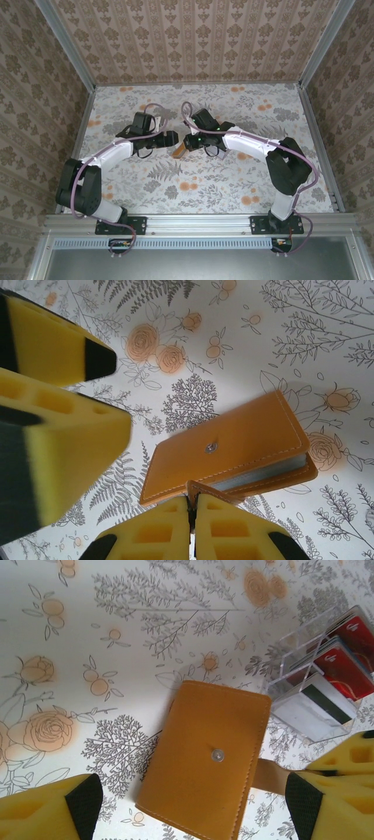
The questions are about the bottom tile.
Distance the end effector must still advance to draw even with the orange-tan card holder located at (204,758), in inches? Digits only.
2
